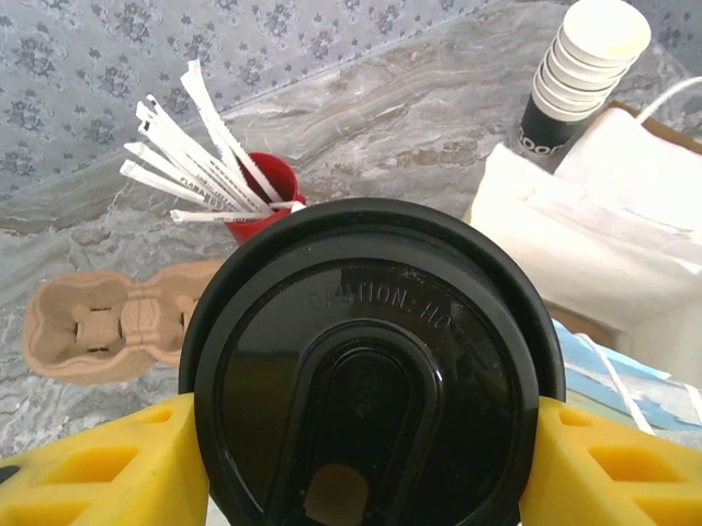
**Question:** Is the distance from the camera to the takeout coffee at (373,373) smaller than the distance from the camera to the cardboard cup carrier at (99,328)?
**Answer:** yep

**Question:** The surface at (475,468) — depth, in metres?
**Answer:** 0.084 metres

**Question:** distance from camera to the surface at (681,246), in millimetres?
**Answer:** 321 millimetres

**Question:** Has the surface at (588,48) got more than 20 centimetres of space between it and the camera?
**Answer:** yep

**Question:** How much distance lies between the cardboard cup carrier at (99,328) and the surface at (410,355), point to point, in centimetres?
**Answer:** 46.8 centimetres

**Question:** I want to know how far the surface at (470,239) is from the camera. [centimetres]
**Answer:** 9.3 centimetres

